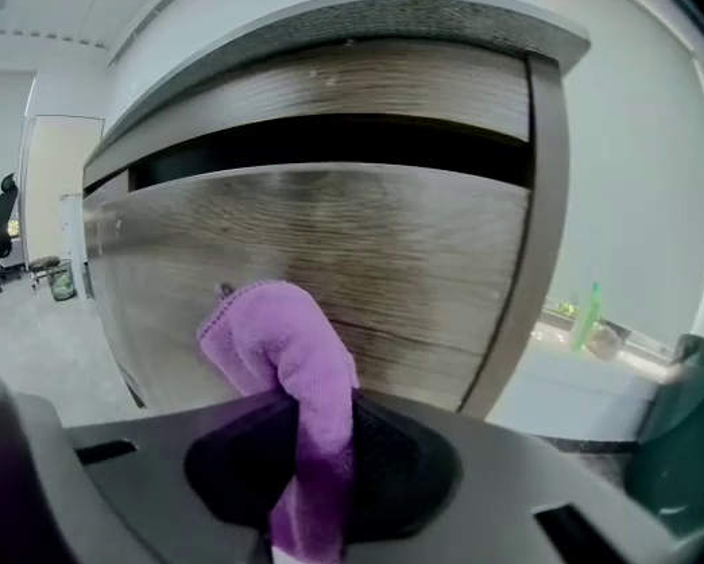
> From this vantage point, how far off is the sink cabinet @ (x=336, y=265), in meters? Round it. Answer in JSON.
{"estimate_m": 0.10}
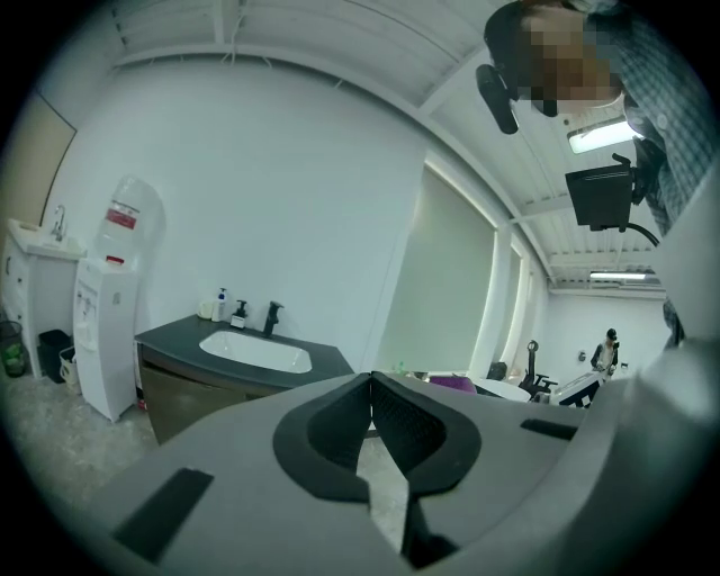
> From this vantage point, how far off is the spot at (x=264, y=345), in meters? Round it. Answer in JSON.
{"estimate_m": 0.75}
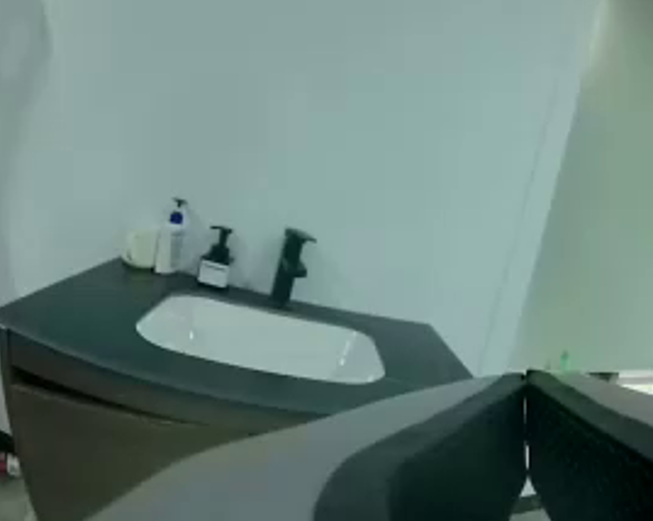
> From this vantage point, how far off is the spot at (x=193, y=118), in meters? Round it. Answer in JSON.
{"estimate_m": 0.98}
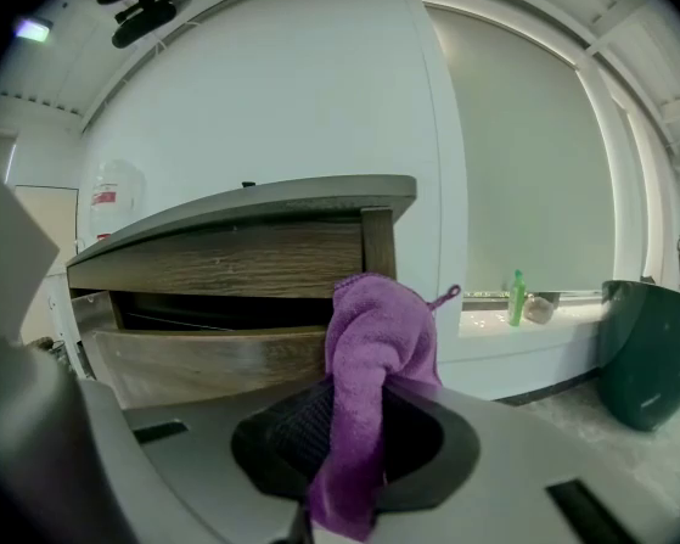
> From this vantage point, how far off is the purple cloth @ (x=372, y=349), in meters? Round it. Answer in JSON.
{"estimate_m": 0.09}
